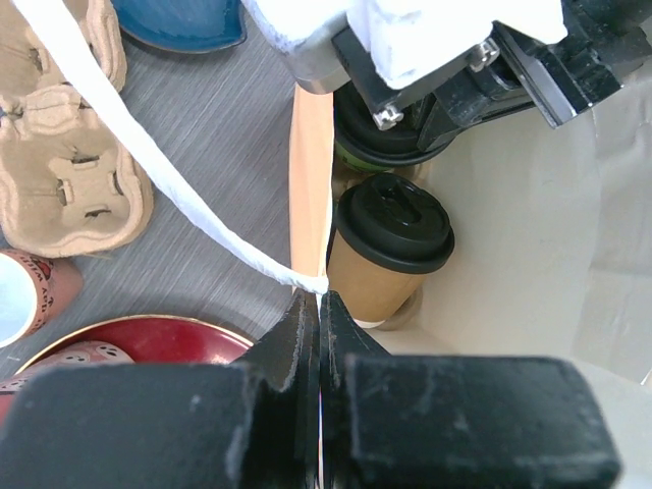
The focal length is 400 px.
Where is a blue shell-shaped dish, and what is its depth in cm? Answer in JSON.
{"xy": [181, 25], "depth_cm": 33.4}
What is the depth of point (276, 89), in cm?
36.7
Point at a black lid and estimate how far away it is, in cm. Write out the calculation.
Location: (390, 219)
Endpoints: (344, 193), (448, 257)
Size in the image = √((448 - 344)² + (257 - 193)²) = 122 px
Real size ≈ 8.4 cm
Distance from the camera = focal length × real size / size in the image = 400 × 8.4 / 122 = 27.5 cm
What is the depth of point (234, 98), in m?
0.363
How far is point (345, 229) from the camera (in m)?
0.268
